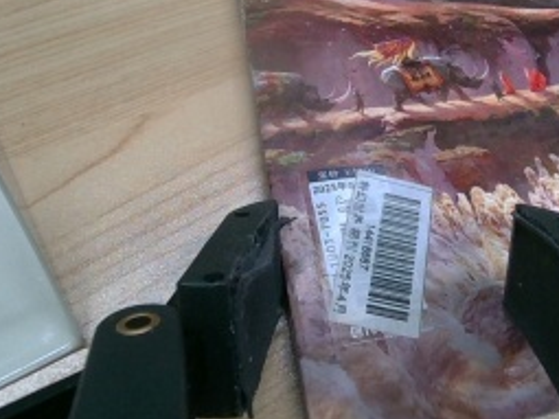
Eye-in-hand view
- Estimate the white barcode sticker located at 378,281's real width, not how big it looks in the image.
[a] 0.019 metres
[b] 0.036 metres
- a
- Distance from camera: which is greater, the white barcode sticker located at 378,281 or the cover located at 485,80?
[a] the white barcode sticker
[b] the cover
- b
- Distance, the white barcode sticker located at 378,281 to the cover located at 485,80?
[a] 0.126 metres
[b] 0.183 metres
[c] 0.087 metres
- c
